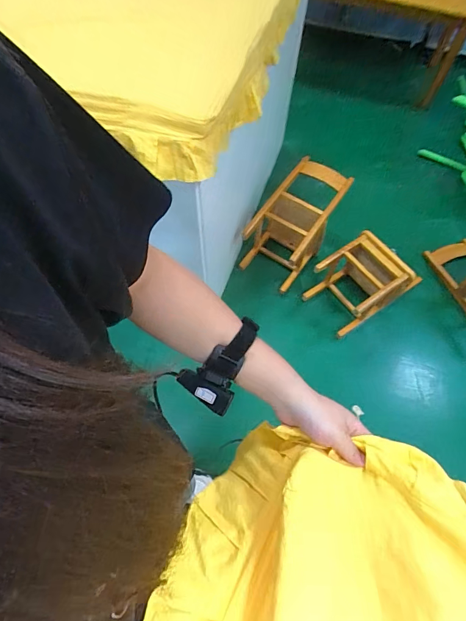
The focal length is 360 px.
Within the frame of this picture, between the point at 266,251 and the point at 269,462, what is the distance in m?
1.41

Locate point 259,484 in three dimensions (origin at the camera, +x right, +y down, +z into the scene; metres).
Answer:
(0.030, 0.198, 0.412)

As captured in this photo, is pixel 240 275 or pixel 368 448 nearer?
pixel 368 448

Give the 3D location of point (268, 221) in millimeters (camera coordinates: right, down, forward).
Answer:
(153, -388, 1578)

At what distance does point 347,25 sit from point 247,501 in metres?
2.68

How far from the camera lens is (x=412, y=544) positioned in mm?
381

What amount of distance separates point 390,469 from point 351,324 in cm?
118.9

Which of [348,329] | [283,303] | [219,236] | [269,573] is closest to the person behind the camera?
[269,573]

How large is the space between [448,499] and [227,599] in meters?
0.25

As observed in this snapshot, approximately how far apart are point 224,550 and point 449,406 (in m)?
1.36

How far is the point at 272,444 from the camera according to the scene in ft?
1.48

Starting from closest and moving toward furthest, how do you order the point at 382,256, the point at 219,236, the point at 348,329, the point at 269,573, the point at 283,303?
the point at 269,573
the point at 382,256
the point at 348,329
the point at 283,303
the point at 219,236

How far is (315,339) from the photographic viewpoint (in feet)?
5.25

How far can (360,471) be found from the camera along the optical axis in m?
0.41

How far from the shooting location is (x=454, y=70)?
6.280 ft

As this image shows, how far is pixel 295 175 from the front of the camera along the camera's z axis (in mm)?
1647

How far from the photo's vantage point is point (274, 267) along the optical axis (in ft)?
5.71

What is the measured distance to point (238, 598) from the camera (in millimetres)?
352

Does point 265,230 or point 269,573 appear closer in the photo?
point 269,573

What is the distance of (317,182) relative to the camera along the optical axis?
1.64m

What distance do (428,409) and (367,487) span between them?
47.30 inches

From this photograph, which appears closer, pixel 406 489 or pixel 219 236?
pixel 406 489

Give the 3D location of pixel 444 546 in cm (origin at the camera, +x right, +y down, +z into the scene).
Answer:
(21.4, 23.7, 36.6)
